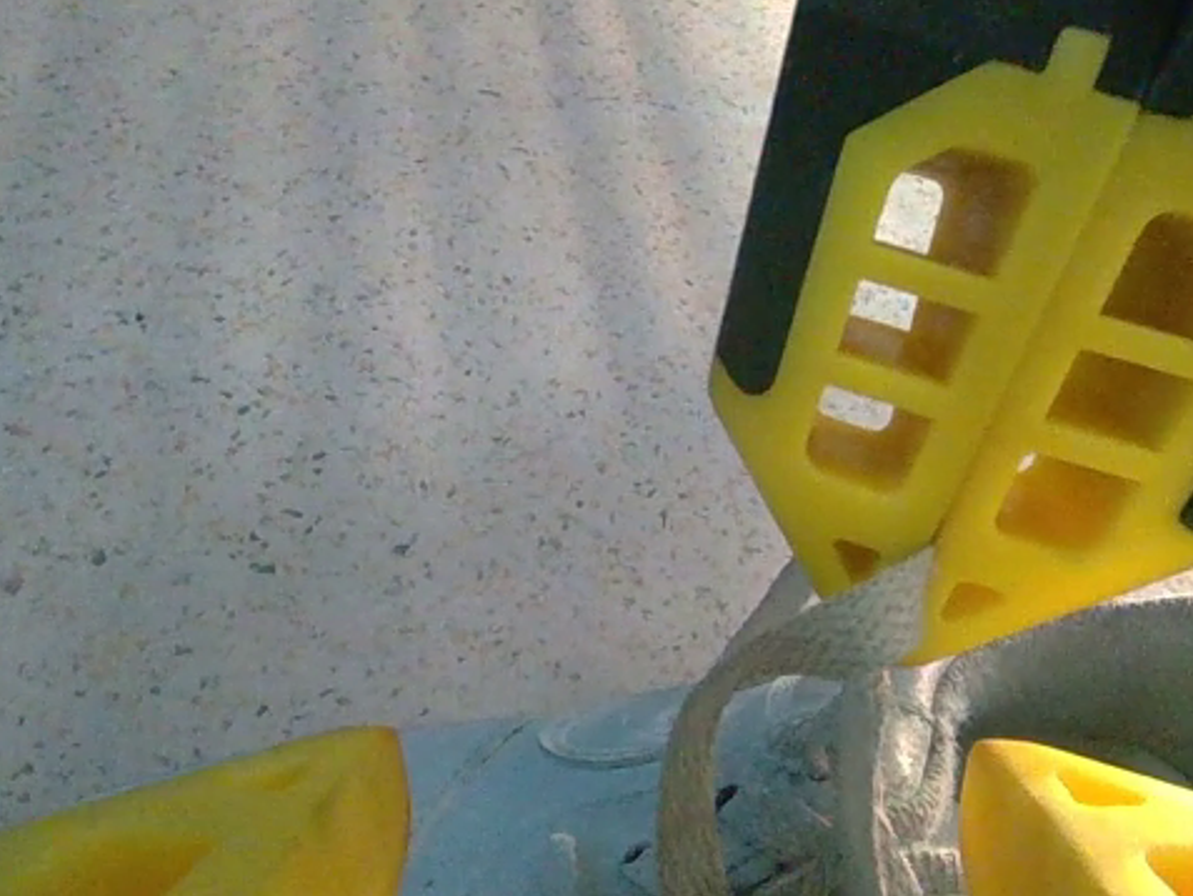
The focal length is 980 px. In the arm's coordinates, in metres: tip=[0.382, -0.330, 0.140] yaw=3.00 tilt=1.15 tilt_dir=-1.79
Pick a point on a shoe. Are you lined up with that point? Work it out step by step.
Shoe: pixel (523, 834)
Spot straight below the gripper: (655, 846)
Offset right in the picture ≈ -0.013 m
Offset up in the picture ≈ 0.009 m
Picture right, in the arm's axes = (cos(yaw), sin(yaw)) = (cos(3.00), sin(3.00)) = (-0.990, 0.141)
Picture up, in the arm's axes = (-sin(yaw), cos(yaw)) = (-0.141, -0.990)
Move = offset right × picture right + offset up × picture up = -0.013 × (-0.990, 0.141) + 0.009 × (-0.141, -0.990) = (0.012, -0.011) m
New position = tip + move = (0.382, -0.330) + (0.012, -0.011) = (0.394, -0.341) m
Length of the move = √(0.012² + (-0.011)²) = 0.016 m
Lined up (within 0.02 m)? 0.016 < 0.02, so yes
